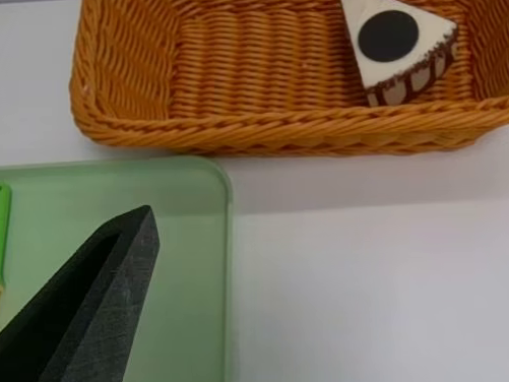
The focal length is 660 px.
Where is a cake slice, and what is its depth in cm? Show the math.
Pixel: (400, 36)
Opposite edges: (352, 49), (453, 22)
Size in the image = sqrt((453 - 352)^2 + (49 - 22)^2) = 105 px
Physical size ≈ 6.8 cm
Distance = focal length * physical size / size in the image = 660 * 6.8 / 105 = 42.7 cm
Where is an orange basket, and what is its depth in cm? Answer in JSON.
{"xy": [215, 71], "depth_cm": 49.5}
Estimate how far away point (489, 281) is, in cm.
43.4
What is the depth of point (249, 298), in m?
0.435
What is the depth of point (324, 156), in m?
0.475
